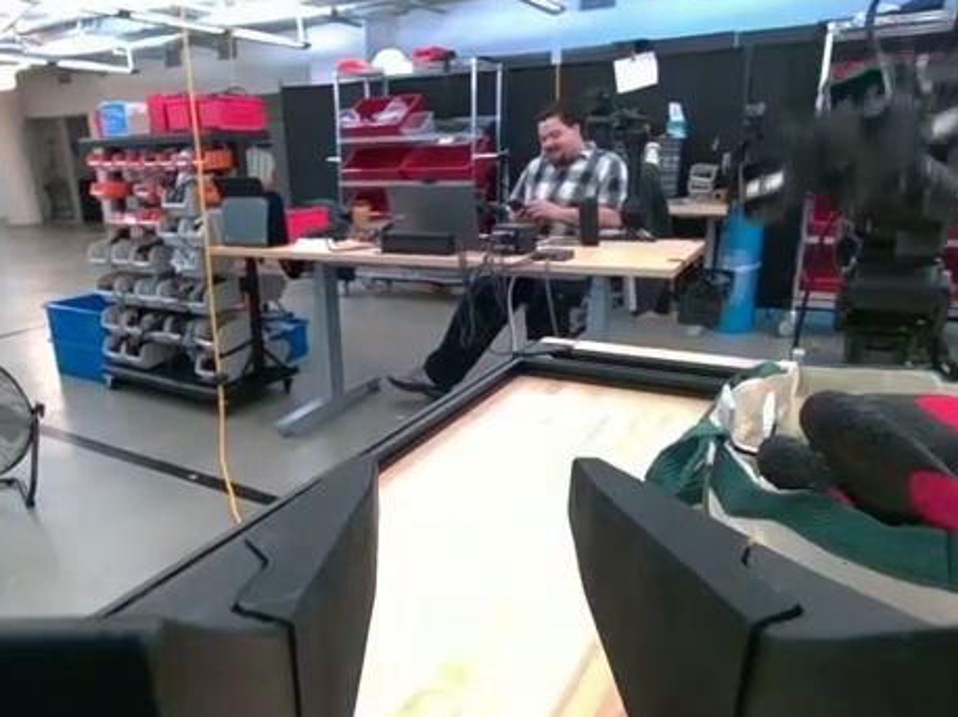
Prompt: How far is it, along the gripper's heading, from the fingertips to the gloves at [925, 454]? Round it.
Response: 7cm

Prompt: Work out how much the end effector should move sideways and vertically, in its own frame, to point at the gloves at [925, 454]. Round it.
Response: Right by 13cm / down by 3cm

